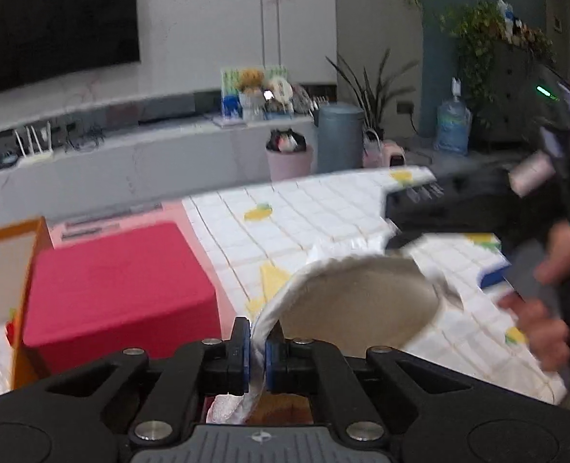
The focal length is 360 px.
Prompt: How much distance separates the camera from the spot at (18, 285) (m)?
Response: 0.308 m.

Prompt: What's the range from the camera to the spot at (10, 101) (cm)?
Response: 137.3 cm.

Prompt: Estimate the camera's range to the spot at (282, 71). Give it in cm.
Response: 193.5 cm.

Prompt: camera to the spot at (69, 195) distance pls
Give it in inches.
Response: 59.0 in.

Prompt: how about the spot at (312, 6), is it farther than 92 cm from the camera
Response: Yes.

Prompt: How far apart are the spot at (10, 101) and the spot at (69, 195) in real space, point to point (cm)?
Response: 64.3 cm.

